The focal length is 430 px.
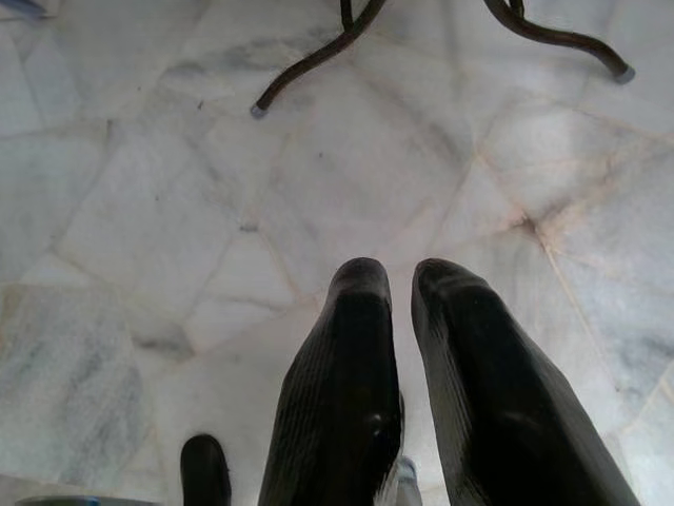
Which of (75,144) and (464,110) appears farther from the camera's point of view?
(75,144)

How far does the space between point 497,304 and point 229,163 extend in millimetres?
783

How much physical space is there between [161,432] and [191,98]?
0.626 m

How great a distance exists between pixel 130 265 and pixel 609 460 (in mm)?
835

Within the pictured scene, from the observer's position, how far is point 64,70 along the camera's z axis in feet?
2.971

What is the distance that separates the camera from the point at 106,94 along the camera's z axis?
0.878 meters

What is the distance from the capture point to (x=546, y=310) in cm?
64.7

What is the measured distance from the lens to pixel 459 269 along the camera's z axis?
3.45 inches

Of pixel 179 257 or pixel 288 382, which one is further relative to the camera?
pixel 179 257

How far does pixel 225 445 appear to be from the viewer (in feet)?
2.187

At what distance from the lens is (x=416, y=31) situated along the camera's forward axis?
0.819 m

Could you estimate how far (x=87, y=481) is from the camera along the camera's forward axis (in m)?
0.688

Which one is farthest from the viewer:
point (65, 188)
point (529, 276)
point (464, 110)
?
point (65, 188)

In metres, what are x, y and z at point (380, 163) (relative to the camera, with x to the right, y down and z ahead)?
(0.077, -0.151, 0.746)

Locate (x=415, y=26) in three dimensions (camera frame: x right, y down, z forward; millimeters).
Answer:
(153, -437, 823)

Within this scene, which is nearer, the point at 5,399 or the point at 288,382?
the point at 288,382

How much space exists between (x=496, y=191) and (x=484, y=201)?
1.06 inches

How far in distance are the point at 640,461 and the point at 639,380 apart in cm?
10.9

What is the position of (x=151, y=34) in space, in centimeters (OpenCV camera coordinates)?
(-39.7, -46.0, 89.5)

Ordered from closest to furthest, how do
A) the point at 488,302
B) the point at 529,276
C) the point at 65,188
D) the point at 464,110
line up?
the point at 488,302 < the point at 529,276 < the point at 464,110 < the point at 65,188

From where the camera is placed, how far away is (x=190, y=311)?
2.404 ft

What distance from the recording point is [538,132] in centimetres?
71.6

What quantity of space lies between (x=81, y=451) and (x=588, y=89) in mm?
1055
